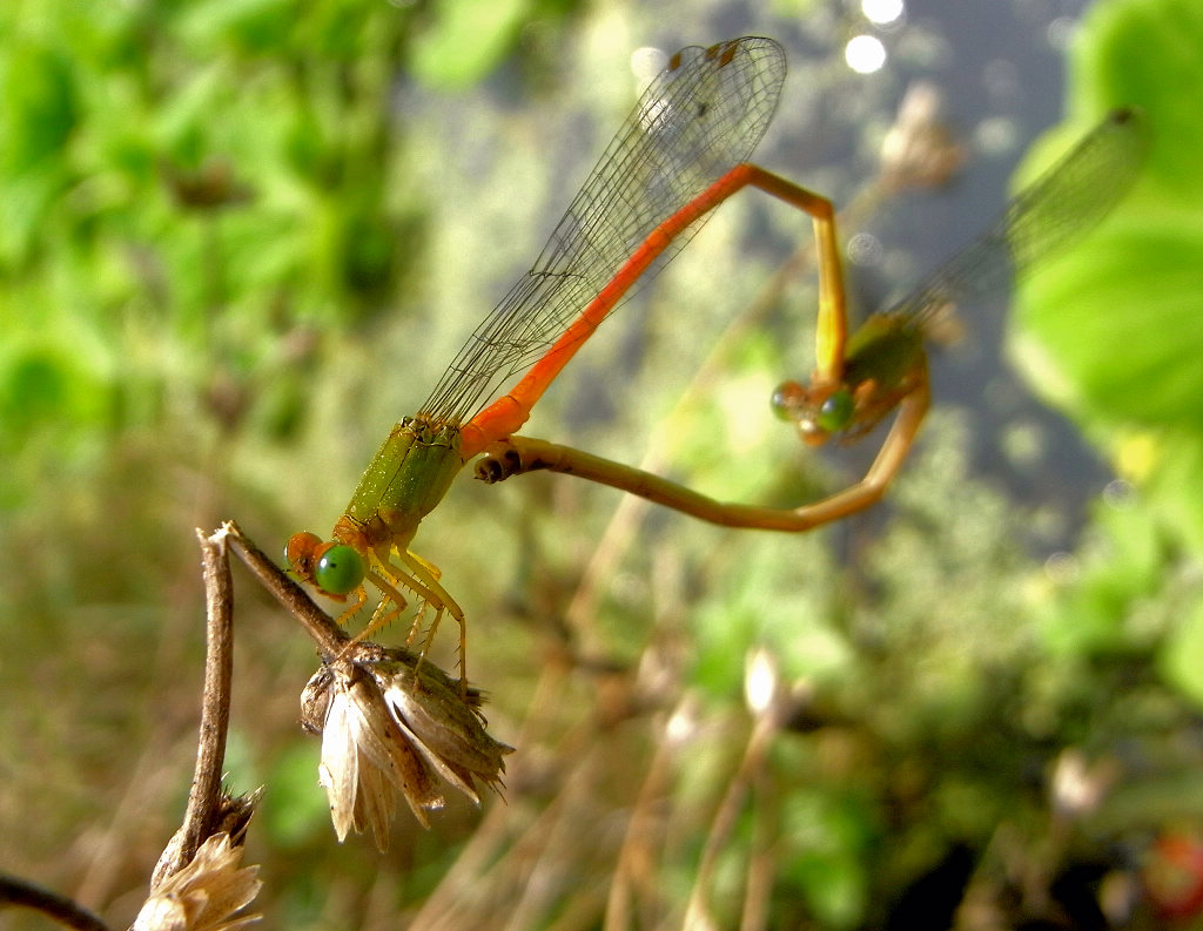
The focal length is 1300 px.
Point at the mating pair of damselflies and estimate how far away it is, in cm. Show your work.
Position in the image: (617, 254)
Endpoints: (287, 548), (1135, 115)
Span in the image = √((1135 − 287)² + (548 − 115)²) = 952 px
True span ≈ 5.0 cm
Depth = focal length × true span / span in the image = 1300 × 5.0 / 952 = 6.8 cm
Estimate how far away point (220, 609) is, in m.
0.047
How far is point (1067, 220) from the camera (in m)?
0.076
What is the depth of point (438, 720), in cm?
4.9
